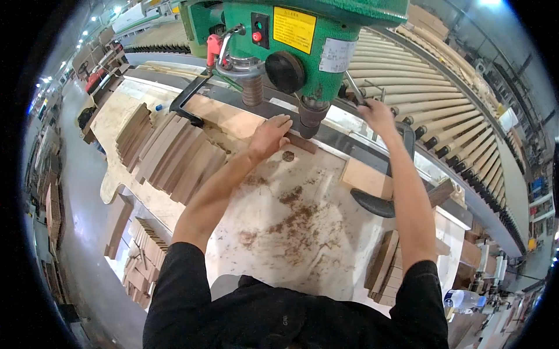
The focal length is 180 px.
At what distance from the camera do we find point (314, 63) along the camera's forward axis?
23.0cm

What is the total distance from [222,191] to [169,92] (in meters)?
0.591

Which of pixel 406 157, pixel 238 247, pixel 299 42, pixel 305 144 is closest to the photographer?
pixel 299 42

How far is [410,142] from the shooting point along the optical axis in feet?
1.581

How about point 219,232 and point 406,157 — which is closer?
point 406,157

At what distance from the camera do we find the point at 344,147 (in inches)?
19.74

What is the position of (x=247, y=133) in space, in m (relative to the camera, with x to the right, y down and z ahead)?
(-0.141, -0.132, 0.494)

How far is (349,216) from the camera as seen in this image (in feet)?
1.530

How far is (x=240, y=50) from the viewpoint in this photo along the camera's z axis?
1.045 feet

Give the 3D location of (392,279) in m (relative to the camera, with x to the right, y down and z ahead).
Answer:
(0.245, 0.256, 0.354)

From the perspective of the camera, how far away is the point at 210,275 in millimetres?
380

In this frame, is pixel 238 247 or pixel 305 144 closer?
pixel 238 247

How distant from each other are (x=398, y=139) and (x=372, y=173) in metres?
0.155

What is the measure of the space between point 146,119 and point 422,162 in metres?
1.050

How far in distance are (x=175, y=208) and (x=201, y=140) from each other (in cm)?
22.1

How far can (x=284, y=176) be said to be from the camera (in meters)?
0.488

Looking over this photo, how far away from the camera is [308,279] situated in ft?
1.325

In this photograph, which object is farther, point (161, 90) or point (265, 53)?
point (161, 90)

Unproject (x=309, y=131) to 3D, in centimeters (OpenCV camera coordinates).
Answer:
(3.3, -11.7, 43.2)

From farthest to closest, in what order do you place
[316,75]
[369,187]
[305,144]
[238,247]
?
1. [305,144]
2. [369,187]
3. [238,247]
4. [316,75]

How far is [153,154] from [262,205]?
315 millimetres

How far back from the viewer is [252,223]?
17.37 inches

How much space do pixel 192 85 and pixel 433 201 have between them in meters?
0.950
